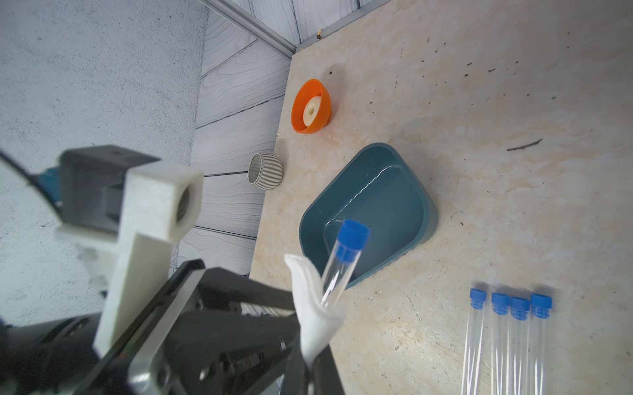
The camera is separated from the point at (241, 133) by 66 cm.
Relative to the point at (399, 303), the point at (308, 32) is further back by 26 cm.
From the viewpoint of this photo, the point at (290, 213) is 59 cm away.
The camera is separated from the point at (155, 164) by 9 cm.
In the depth comparison of the point at (231, 286) and the point at (181, 204), the closer one is the point at (181, 204).
Measured point to point, the point at (155, 164) and the point at (308, 32) are 67 cm apart.
